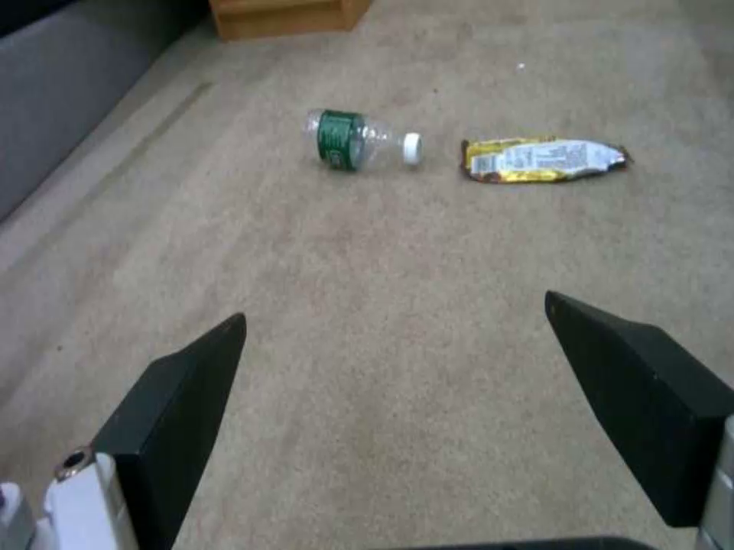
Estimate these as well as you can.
depth of pixel (541,414) (centimetres) = 30.8
sensor-to-pixel (173,241) distance (centimetres) = 53.8
pixel (155,111) depth estimate (centimetres) = 83.1
pixel (164,431) vs pixel (191,66) nearer camera = pixel (164,431)
farther object (pixel (568,220) | pixel (494,336)) = pixel (568,220)
estimated 3D distance, pixel (155,111) to pixel (541,414) (centimetres) = 87.7
Euclidean distance pixel (191,66) to pixel (164,431) (centimetres) = 106.0
